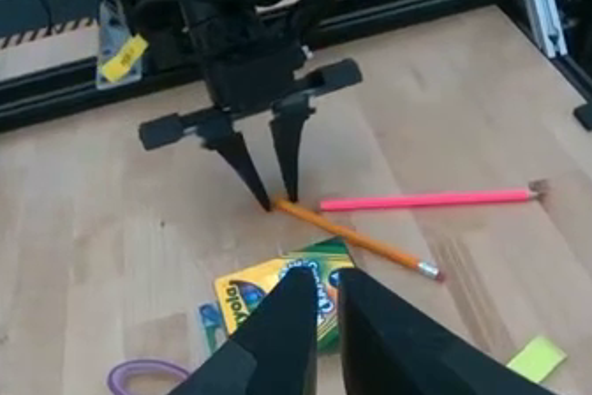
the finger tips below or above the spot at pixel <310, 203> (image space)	below
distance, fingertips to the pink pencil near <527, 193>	37.9 centimetres
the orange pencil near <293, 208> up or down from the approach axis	down
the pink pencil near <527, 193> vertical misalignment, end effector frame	9.3 centimetres down
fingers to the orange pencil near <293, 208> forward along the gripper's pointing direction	34.0 centimetres
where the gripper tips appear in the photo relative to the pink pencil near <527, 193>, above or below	below
